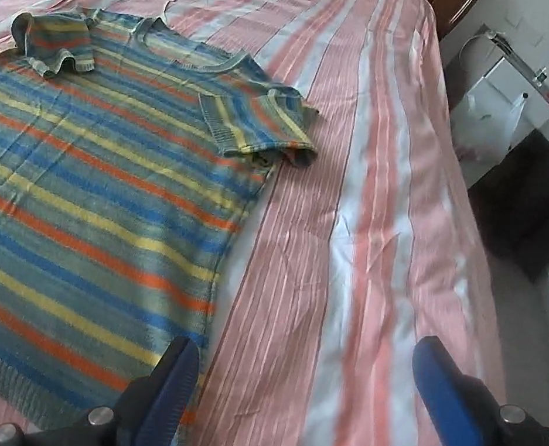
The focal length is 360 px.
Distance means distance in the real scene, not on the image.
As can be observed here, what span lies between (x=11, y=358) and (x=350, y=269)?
315mm

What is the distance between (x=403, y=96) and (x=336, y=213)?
0.49 metres

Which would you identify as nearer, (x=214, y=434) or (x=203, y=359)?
(x=214, y=434)

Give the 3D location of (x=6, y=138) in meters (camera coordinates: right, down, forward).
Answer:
(-0.249, -0.082, 0.259)

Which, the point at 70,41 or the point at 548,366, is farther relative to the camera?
the point at 548,366

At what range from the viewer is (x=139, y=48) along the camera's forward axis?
0.44 metres

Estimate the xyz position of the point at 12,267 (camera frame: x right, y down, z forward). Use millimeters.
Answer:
(-188, 27, 206)

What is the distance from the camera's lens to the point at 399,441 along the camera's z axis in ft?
0.82

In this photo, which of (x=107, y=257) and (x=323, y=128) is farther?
(x=323, y=128)

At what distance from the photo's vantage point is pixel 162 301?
0.797 feet

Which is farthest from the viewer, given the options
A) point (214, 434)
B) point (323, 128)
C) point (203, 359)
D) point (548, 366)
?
point (548, 366)

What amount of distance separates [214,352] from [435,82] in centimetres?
124.4

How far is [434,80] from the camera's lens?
114.6 cm

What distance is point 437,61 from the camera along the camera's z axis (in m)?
1.25

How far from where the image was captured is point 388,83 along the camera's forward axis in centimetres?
74.6

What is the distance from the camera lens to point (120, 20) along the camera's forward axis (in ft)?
1.53

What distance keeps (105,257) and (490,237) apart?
1968 millimetres

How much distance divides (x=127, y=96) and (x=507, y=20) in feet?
6.84

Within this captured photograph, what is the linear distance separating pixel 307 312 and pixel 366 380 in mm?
82

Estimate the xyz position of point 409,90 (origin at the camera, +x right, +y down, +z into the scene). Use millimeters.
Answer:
(335, -342, 826)

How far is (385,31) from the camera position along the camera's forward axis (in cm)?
119.4

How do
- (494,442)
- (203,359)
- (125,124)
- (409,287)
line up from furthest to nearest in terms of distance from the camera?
(409,287)
(125,124)
(203,359)
(494,442)

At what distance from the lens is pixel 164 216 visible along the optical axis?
28.6 cm
